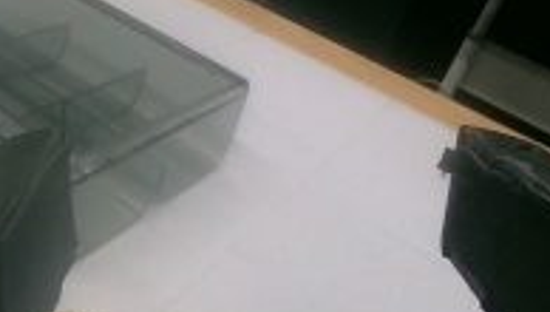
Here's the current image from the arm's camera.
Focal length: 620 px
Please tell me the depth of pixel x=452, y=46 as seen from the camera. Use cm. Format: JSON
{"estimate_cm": 168.5}

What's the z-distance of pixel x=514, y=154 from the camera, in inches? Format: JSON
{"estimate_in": 3.5}

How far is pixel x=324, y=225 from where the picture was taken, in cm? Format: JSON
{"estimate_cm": 30.8}

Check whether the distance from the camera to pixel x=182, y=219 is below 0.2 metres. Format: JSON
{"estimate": false}

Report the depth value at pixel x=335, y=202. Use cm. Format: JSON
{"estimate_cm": 32.6}

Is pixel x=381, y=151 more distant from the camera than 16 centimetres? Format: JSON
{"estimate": true}

